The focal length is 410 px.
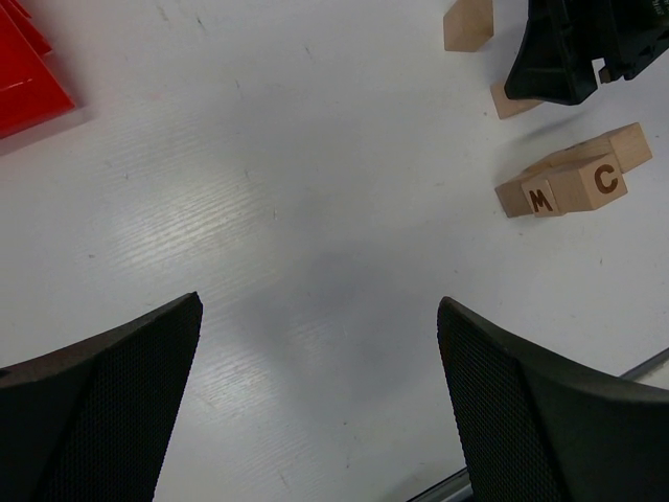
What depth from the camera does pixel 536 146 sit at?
370 mm

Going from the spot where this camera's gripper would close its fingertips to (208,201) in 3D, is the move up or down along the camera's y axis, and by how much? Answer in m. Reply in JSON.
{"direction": "up", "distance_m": 0.059}

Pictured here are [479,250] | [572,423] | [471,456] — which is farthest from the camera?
[479,250]

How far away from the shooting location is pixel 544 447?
72mm

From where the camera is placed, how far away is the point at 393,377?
0.349 m

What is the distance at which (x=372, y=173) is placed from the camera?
34.3cm

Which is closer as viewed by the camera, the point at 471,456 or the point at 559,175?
the point at 471,456

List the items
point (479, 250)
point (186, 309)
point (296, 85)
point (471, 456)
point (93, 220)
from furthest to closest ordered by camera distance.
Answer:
point (479, 250) → point (296, 85) → point (93, 220) → point (186, 309) → point (471, 456)

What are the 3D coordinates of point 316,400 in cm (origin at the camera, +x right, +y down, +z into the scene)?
(-1.4, 12.1, 33.7)

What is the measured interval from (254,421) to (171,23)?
32.0 cm

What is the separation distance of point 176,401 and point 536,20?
0.303 meters

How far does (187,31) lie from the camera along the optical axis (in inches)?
12.43

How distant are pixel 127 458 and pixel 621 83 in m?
0.482

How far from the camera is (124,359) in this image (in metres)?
0.097

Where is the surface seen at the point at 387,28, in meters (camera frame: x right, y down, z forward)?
(0.046, -0.190, 0.344)

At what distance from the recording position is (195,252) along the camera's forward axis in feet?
1.046

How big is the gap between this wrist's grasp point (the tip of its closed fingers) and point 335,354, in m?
0.201

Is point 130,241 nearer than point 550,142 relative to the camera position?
Yes

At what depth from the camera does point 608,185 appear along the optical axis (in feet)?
0.868

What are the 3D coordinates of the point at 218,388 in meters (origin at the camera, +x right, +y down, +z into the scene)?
(-0.090, 0.107, 0.323)

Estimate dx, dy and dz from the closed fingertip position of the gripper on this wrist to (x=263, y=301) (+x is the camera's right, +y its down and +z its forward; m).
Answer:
(-0.050, 0.021, 0.180)

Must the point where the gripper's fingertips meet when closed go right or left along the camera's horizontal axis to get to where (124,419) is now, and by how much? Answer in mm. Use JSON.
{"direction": "left", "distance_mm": 44}

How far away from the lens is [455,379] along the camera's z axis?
0.406ft

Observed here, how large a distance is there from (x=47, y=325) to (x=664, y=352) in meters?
0.548

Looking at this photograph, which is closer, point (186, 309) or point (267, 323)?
point (186, 309)

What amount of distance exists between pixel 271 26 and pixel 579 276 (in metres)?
0.351

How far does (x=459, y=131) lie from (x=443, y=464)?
29.4cm
